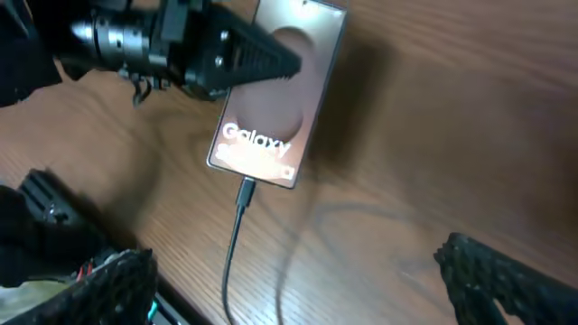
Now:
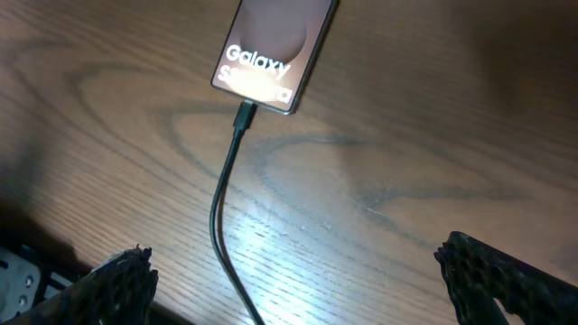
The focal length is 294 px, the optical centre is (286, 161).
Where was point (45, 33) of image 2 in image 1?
[182, 107]
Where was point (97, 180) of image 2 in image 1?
[190, 213]
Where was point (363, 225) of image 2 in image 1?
[396, 285]
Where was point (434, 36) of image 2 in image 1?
[464, 147]
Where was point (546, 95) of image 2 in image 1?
[557, 203]
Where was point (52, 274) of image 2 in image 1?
hidden
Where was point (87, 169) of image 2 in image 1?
[184, 203]
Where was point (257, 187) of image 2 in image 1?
[313, 239]
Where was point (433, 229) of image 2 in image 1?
hidden
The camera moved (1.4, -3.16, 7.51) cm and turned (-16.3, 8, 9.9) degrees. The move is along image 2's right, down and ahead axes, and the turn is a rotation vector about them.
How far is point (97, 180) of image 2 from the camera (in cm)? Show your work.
In image 1: (190, 213)
Lens distortion: small
Without the rotation = (190, 213) rotated by (16.3, -8, -9.9) degrees = (148, 150)
Parallax in x = 148 - 97 = 51 px
Pixels from centre = 148 - 286 = -138 px
Depth = (focal length * move right - pixels from centre * move ahead) / parallax = (294 * 1.4 - (-138) * 7.51) / 51 = (411.6 - (-1036.38)) / 51 = 1447.98 / 51 = 28.4 cm
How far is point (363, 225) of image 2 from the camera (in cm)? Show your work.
In image 1: (396, 285)
Lens distortion: small
Without the rotation = (396, 285) rotated by (16.3, -8, -9.9) degrees = (356, 177)
Parallax in y = 177 - 225 = -48 px
Pixels from centre = 177 - 161 = 16 px
Depth = (focal length * move down - pixels from centre * move ahead) / parallax = (294 * (-3.16) - 16 * 7.51) / (-48) = (-929.04 - 120.16) / (-48) = -1049.2 / (-48) = 21.9 cm
